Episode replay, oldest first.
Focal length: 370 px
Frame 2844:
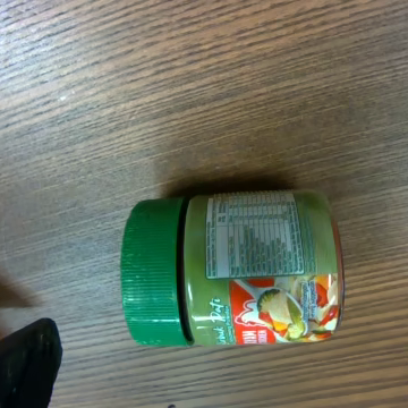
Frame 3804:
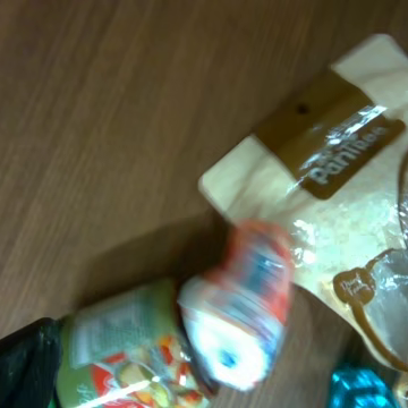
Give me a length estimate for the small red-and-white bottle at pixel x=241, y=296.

It measures roughly 0.078 m.

